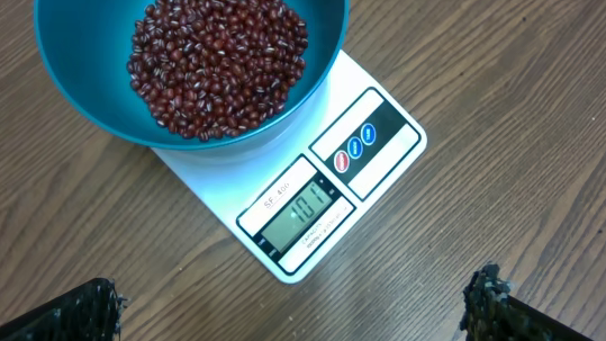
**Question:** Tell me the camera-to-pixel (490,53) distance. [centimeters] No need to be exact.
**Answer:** 31 cm.

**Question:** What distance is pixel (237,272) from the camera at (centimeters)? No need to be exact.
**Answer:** 27 cm.

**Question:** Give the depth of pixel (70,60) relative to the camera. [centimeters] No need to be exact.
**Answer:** 20 cm.

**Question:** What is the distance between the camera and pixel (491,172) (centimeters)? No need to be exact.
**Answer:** 29 cm.

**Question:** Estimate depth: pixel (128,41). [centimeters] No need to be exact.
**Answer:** 25 cm.

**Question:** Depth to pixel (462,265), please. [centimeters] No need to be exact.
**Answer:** 27 cm.

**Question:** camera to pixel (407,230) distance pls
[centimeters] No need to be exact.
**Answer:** 28 cm.

